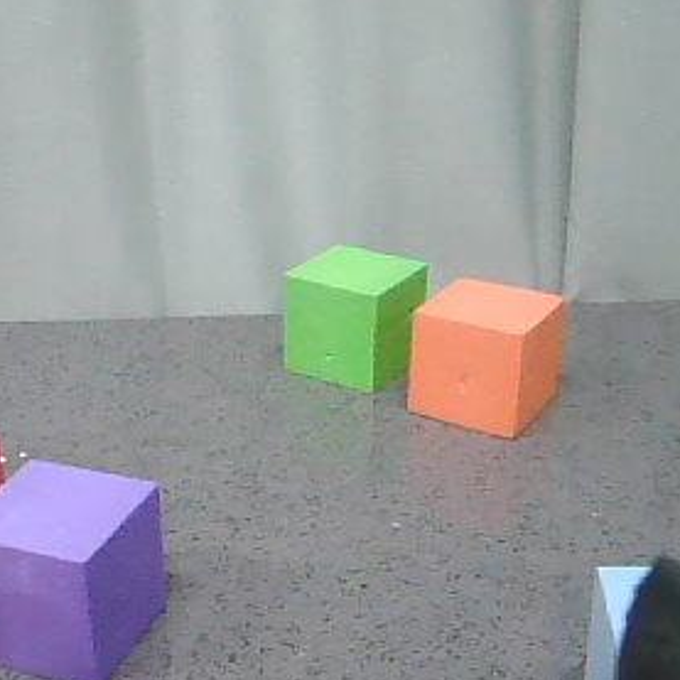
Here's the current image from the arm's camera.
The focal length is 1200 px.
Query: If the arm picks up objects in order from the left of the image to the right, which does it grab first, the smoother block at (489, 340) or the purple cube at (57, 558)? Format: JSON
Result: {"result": "the purple cube"}
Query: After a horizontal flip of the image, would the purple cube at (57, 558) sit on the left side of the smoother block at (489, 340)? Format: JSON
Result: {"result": "no"}
